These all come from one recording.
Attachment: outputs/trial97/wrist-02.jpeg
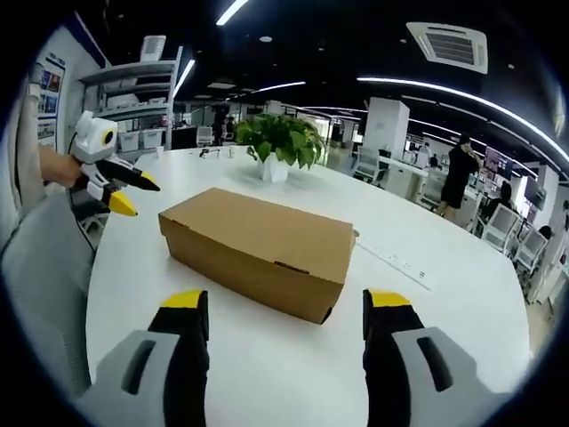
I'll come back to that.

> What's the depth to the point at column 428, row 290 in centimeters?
27.0 cm.
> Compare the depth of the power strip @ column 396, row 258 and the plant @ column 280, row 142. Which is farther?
The plant.
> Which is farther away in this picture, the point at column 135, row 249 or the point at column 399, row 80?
The point at column 399, row 80.
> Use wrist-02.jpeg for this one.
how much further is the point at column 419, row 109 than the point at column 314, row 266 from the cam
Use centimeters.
390.6 cm.
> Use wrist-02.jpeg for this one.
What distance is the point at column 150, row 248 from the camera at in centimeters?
30.5 cm.
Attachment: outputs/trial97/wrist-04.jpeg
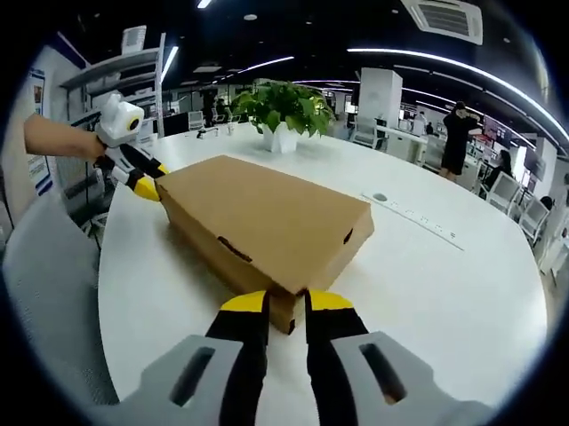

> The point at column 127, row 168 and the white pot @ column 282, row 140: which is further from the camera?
The white pot @ column 282, row 140.
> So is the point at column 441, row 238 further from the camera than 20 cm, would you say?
Yes.
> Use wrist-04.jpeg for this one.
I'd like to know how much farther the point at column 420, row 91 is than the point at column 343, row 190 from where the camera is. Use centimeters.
345.9 cm.
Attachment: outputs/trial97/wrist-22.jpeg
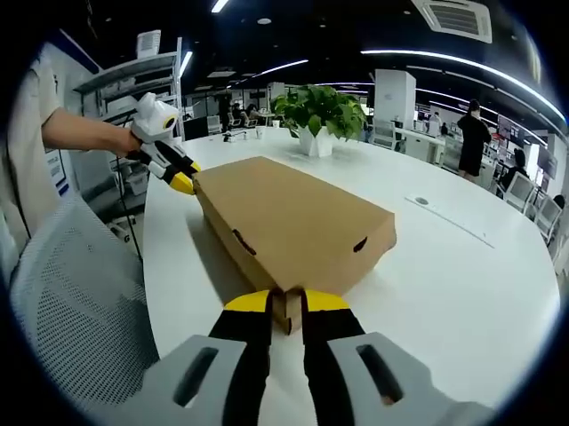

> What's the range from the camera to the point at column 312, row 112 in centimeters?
59.2 cm.
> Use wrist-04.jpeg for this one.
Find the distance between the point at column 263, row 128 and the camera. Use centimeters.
69.7 cm.
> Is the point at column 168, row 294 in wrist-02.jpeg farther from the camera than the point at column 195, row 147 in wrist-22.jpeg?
No.
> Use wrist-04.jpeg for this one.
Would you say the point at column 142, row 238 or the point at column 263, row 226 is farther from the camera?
The point at column 142, row 238.
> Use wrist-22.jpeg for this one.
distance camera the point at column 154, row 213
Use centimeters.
36.9 cm.
